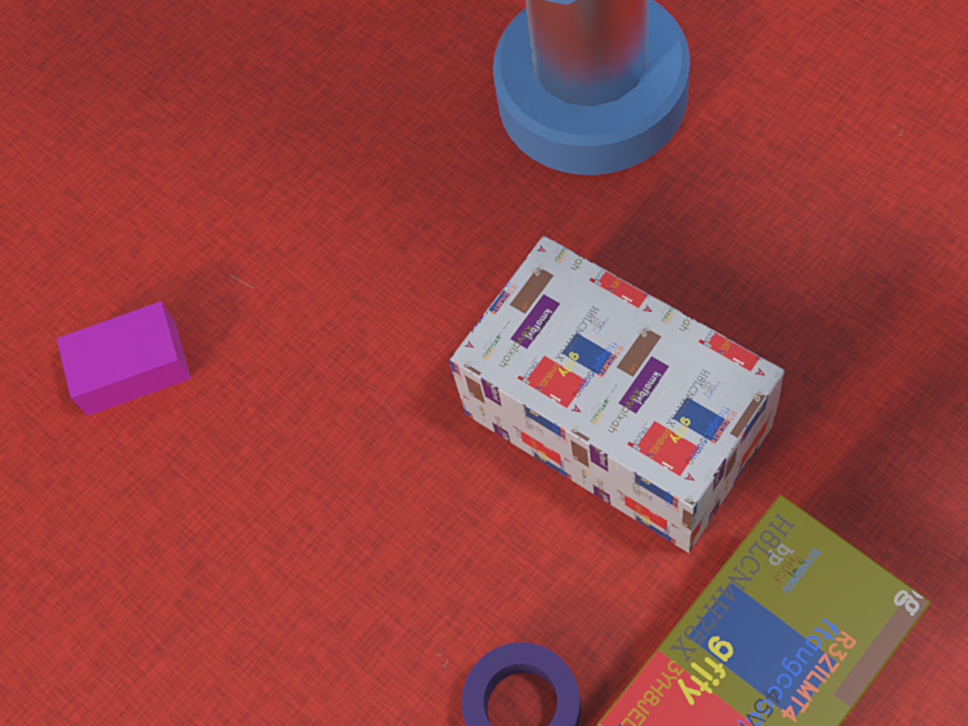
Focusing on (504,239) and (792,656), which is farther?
(504,239)

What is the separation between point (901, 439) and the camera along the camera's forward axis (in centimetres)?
65.2

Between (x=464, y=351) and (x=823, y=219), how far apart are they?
208mm

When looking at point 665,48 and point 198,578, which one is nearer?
point 198,578

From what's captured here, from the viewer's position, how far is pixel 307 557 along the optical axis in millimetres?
659

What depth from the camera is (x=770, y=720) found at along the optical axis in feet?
1.790

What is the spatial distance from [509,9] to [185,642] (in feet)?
1.254

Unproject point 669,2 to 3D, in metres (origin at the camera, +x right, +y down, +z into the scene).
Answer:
(0.102, -0.198, 0.768)

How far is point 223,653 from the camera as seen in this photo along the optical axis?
64.4 cm

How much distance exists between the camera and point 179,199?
749mm

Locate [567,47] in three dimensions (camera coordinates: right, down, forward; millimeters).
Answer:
(40, -150, 664)

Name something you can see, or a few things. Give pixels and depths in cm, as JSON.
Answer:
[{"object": "box", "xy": [617, 390], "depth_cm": 60.6}]

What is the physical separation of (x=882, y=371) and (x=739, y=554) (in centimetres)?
14.6

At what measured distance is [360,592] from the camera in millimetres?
649

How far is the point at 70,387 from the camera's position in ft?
2.241

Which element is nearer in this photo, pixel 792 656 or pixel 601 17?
pixel 792 656

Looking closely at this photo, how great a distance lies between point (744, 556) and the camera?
1.882ft

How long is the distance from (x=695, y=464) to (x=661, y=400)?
3.2 centimetres
